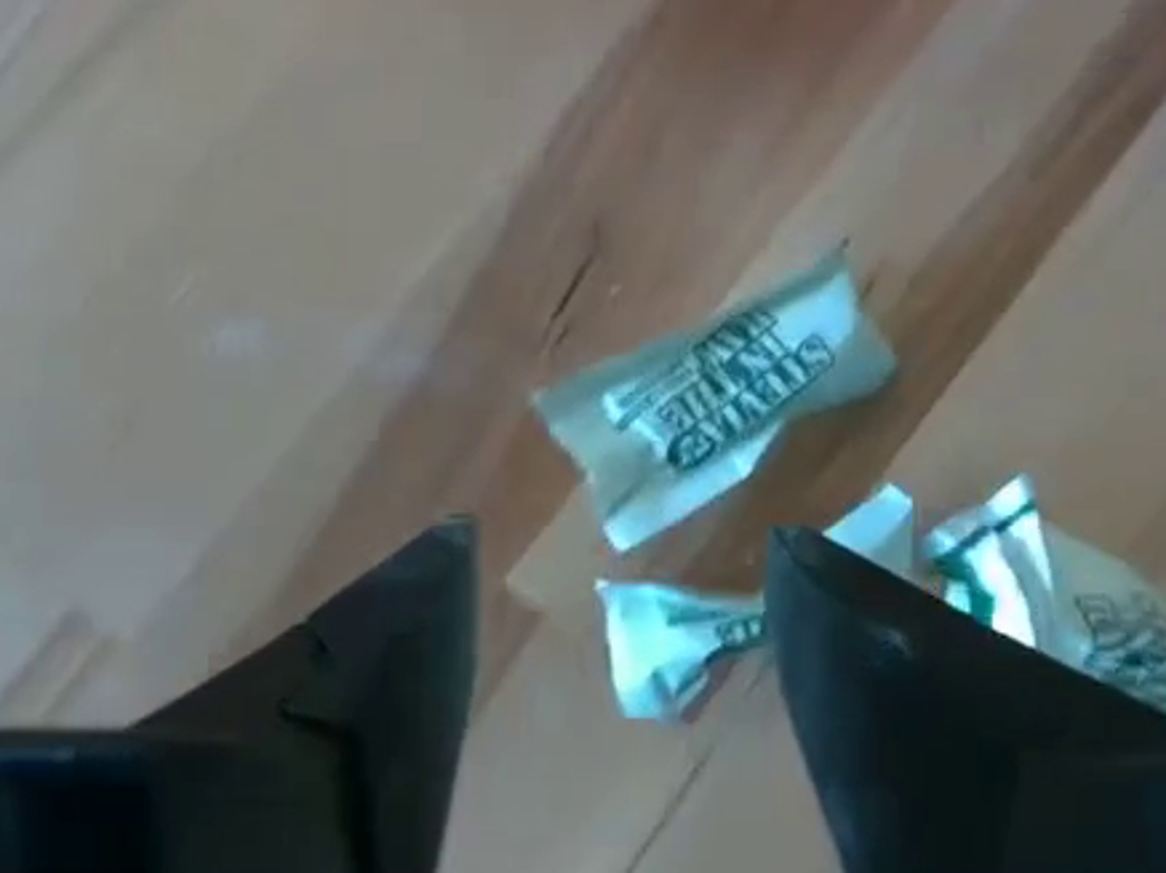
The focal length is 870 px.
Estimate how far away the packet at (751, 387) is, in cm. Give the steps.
Real span: about 5.9 cm
Edges: (583, 471), (872, 327)
Span in pixels = sqrt((872 - 583)^2 + (471 - 327)^2) = 323 px
Depth = focal length * real span / span in pixels = 870 * 5.9 / 323 = 15.9 cm
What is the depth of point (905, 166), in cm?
16.0
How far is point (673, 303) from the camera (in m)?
0.155
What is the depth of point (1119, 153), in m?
0.165
